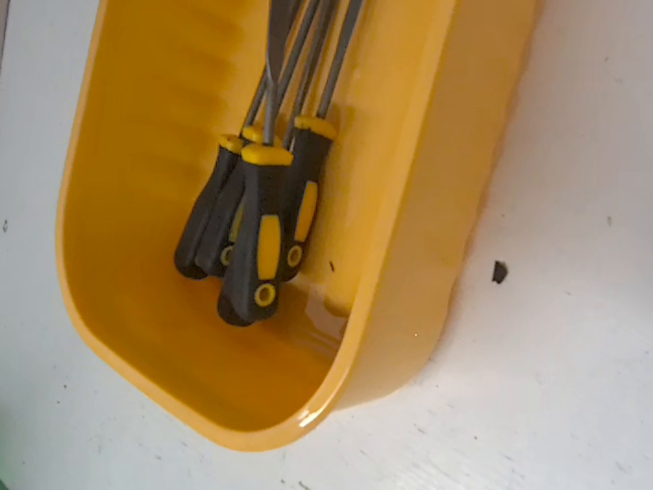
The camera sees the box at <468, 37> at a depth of 7.1 inches.
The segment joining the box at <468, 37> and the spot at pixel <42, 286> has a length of 12.3 inches.
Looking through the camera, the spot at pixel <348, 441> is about 10.1 inches away.
